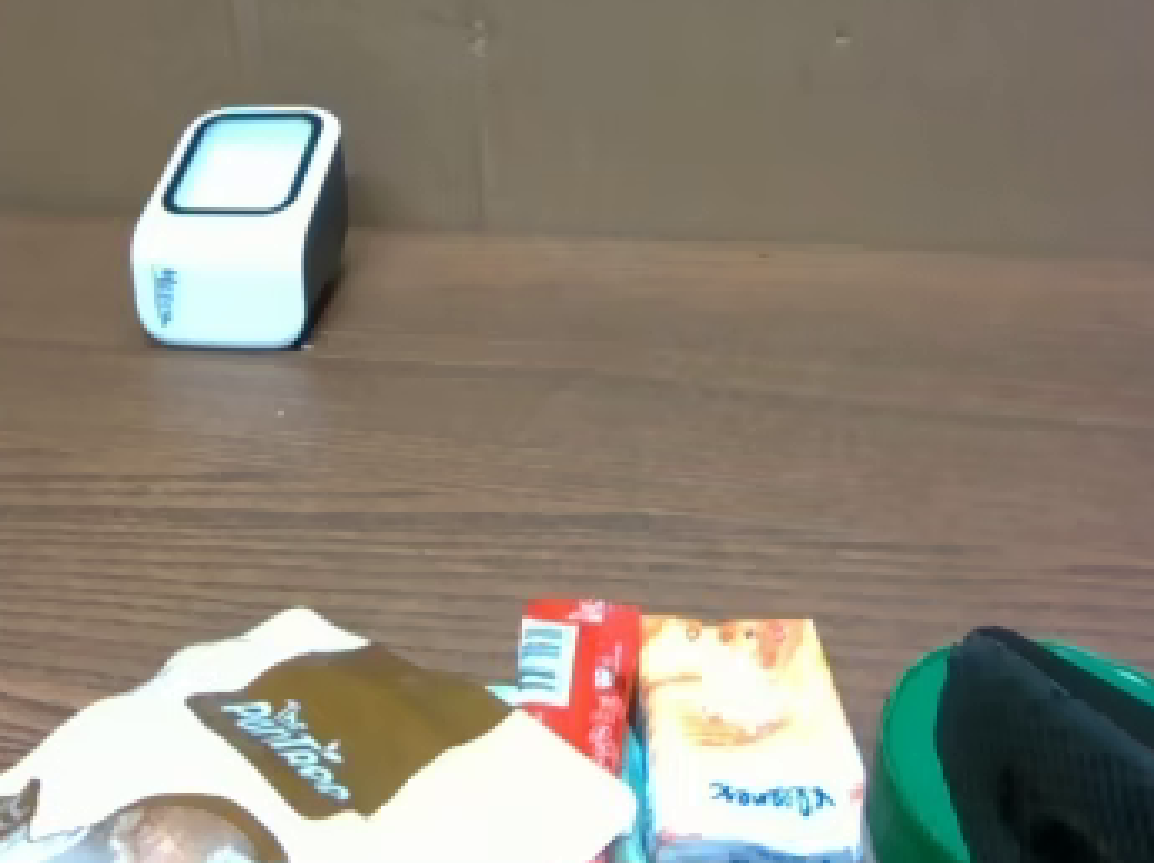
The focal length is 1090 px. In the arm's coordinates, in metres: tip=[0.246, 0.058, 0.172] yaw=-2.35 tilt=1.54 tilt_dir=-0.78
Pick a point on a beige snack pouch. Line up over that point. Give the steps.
Beige snack pouch: pixel (306, 764)
Going straight down, the gripper lands: below the picture
Offset right in the picture: about -0.042 m
Offset up in the picture: about 0.119 m
Picture right, in the arm's axes = (cos(yaw), sin(yaw)) = (cos(-2.35), sin(-2.35)) = (-0.703, -0.711)
Picture up, in the arm's axes = (-sin(yaw), cos(yaw)) = (0.711, -0.703)
Move = offset right * picture right + offset up * picture up = -0.042 * (-0.703, -0.711) + 0.119 * (0.711, -0.703) = (0.114, -0.054) m
Target = tip + move = (0.246, 0.058) + (0.114, -0.054) = (0.360, 0.004) m
Distance to move = sqrt(0.114^2 + (-0.054)^2) = 0.126 m
Lined up already (within 0.02 m)? 0.126 >= 0.02, so no
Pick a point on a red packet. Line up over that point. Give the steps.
Red packet: pixel (580, 637)
Going straight down, the gripper lands: below the picture
Offset right in the picture: about 0.031 m
Offset up in the picture: about 0.160 m
Picture right, in the arm's axes = (cos(yaw), sin(yaw)) = (cos(-2.35), sin(-2.35)) = (-0.703, -0.711)
Picture up, in the arm's axes = (-sin(yaw), cos(yaw)) = (0.711, -0.703)
Move = offset right * picture right + offset up * picture up = 0.031 * (-0.703, -0.711) + 0.160 * (0.711, -0.703) = (0.092, -0.135) m
Target = tip + move = (0.246, 0.058) + (0.092, -0.135) = (0.338, -0.077) m
Distance to move = sqrt(0.092^2 + (-0.135)^2) = 0.163 m
Lined up already (within 0.02 m)? 0.163 >= 0.02, so no
